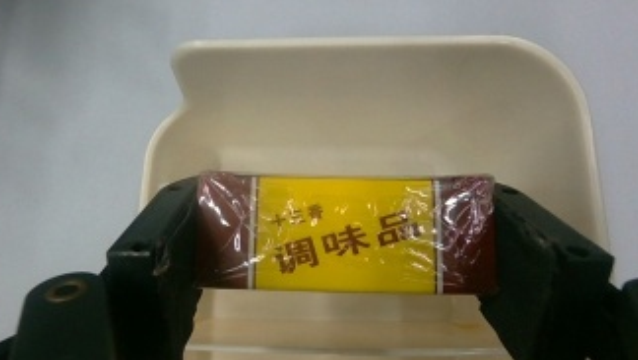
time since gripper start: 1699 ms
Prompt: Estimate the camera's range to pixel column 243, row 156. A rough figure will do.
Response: 21 cm.

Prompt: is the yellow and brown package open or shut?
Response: shut, still in clear wrap

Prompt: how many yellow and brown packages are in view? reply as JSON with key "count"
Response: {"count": 1}

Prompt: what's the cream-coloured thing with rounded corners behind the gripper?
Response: It's a cream plastic tray or bin.

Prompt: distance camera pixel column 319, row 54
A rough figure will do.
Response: 13 cm.

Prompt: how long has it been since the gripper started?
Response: It has been 1699 ms since the gripper started.

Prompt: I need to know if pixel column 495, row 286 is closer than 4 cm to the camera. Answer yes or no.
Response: No.

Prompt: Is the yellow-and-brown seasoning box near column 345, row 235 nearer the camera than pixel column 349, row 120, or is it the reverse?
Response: The yellow-and-brown seasoning box near column 345, row 235.

